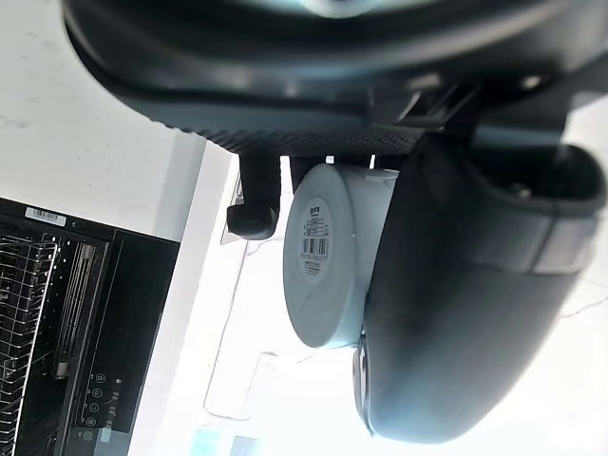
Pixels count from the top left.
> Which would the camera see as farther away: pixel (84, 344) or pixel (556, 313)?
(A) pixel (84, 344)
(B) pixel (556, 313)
A
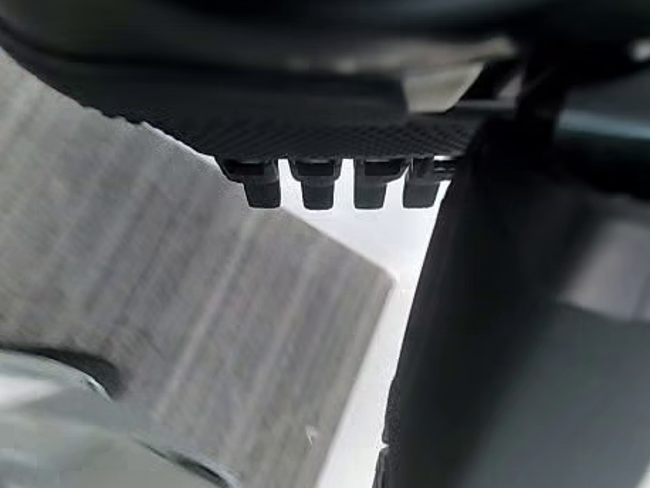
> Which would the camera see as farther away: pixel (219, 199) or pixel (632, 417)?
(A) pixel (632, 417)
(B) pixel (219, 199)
B
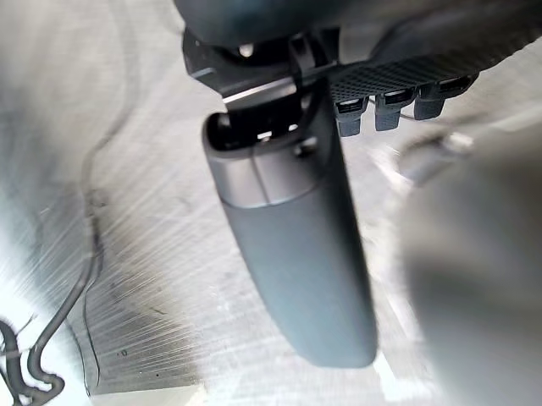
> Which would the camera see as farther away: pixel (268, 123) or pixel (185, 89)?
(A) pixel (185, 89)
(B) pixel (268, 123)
A
